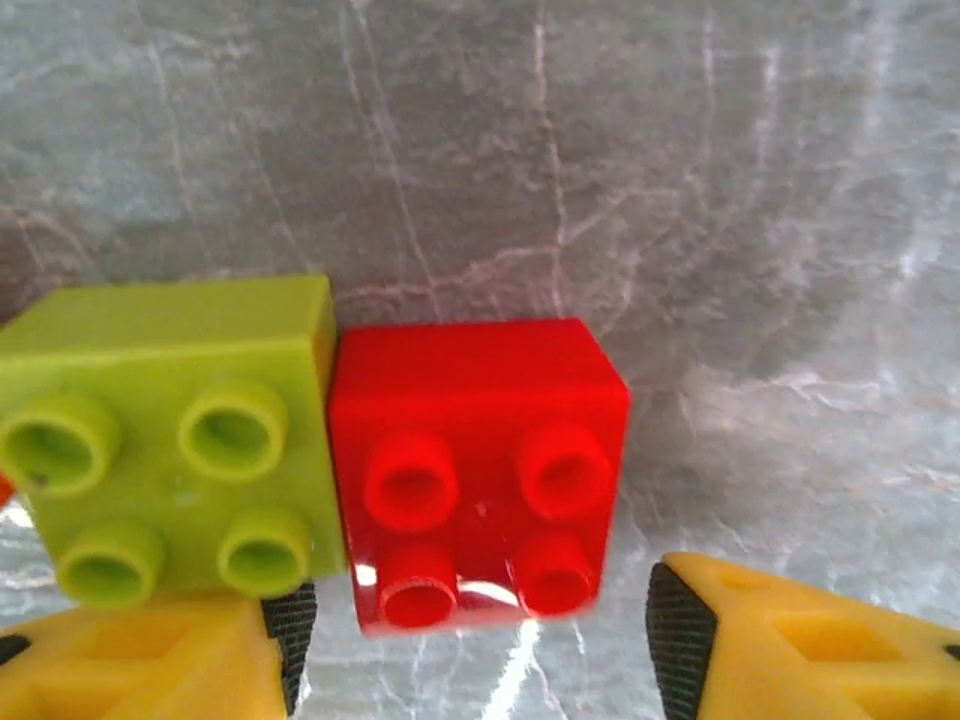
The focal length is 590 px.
If an object sitting exactly at the photo's centre swapped places with the loose green brick at column 165, row 435, which way would that object move, right or left? Left.
If the loose green brick at column 165, row 435 slides left in the image, does the sideways gap between it and the loose red brick at column 477, row 465 get smaller? No.
